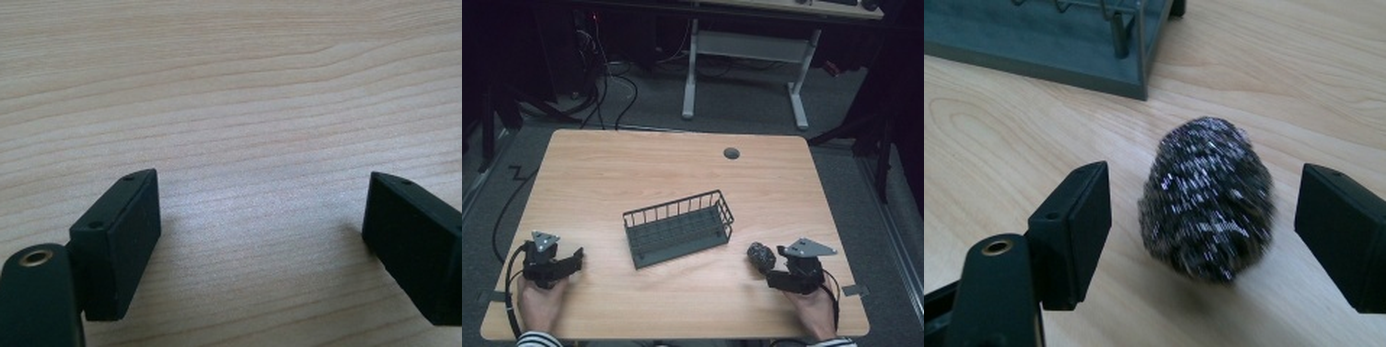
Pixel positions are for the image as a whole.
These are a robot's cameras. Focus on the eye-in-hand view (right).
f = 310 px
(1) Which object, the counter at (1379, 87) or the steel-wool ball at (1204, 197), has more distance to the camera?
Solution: The counter.
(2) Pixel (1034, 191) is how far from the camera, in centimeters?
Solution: 16.9 cm.
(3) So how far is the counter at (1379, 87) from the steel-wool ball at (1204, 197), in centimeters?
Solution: 16.1 cm.
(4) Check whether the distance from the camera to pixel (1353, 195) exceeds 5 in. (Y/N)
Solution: N.
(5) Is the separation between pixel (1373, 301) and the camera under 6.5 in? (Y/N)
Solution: Y.
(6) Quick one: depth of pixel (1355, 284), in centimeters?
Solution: 7.0 cm.
